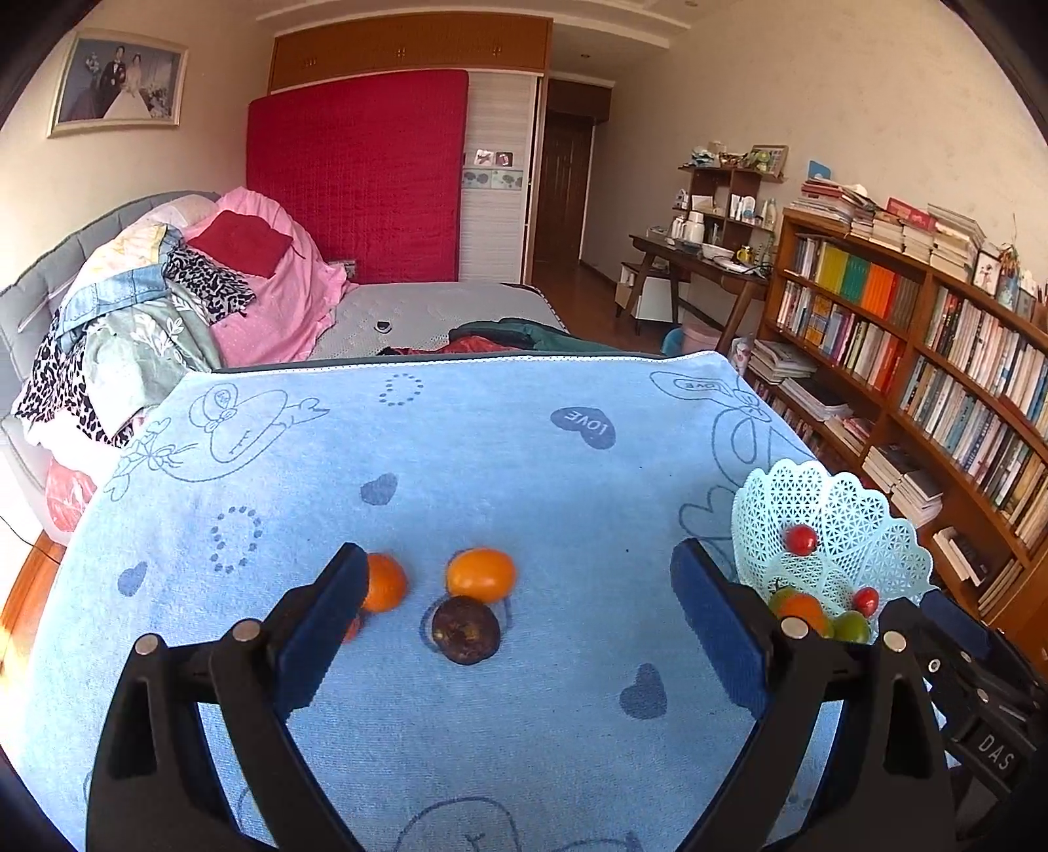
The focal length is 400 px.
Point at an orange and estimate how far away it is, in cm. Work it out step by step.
Pixel: (480, 574)
Edges: (447, 566), (516, 582)
Apparent size = √((516 − 447)² + (582 − 566)²) = 71 px
Real size ≈ 4.4 cm
Depth = focal length × real size ÷ apparent size = 400 × 4.4 ÷ 71 = 24.8 cm
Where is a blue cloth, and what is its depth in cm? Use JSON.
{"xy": [524, 459], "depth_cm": 36.3}
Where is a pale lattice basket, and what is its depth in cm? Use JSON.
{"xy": [845, 518], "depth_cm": 27.5}
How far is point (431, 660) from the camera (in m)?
0.21
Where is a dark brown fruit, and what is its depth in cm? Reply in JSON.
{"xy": [466, 630], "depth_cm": 20.6}
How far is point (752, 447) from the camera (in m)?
0.40
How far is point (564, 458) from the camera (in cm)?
36.8
